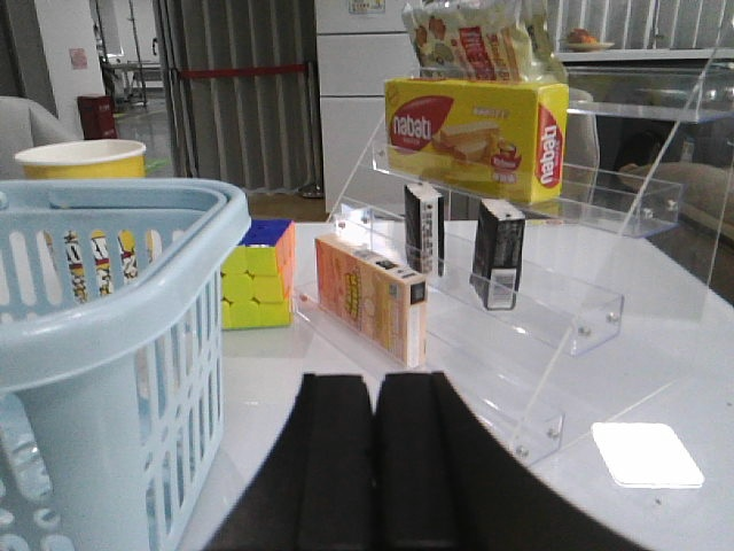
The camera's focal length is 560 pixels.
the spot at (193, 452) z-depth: 338 mm.
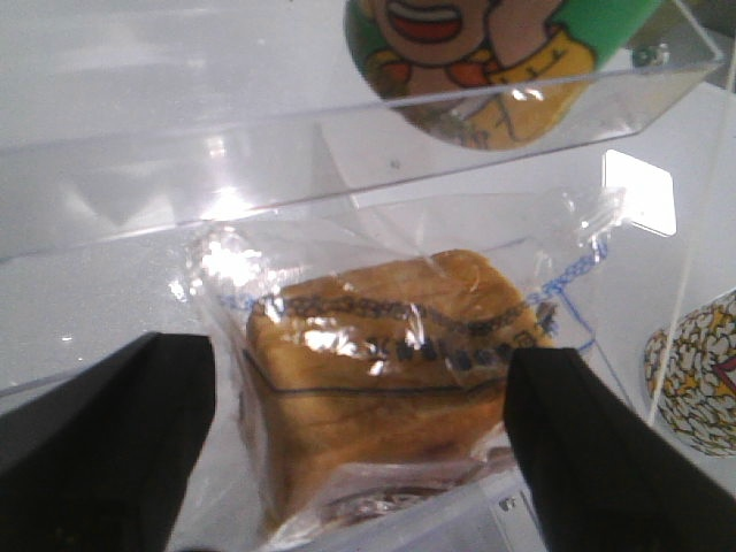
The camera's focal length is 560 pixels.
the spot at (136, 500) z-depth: 70 mm.
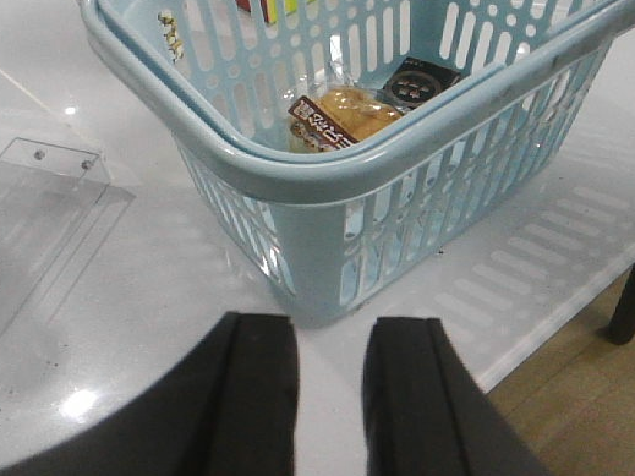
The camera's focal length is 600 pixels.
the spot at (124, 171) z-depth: 518 mm.
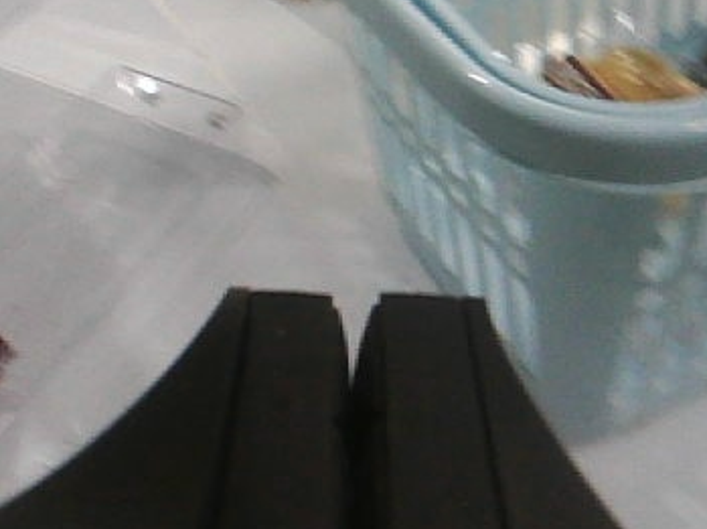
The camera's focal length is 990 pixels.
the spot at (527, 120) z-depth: 260 mm.
